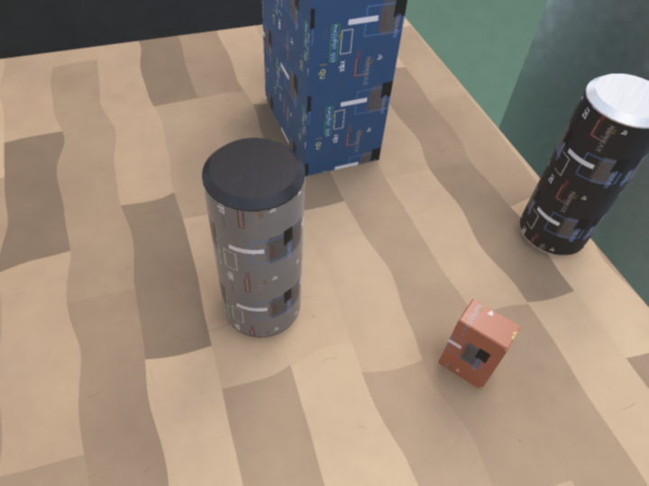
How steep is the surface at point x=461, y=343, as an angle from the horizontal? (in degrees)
90
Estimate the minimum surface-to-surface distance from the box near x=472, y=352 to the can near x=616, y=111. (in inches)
4
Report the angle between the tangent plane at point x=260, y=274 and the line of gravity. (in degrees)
0
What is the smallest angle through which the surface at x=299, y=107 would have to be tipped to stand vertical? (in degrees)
0
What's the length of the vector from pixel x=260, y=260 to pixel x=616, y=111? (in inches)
9
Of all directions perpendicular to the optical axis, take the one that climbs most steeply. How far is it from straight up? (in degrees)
51
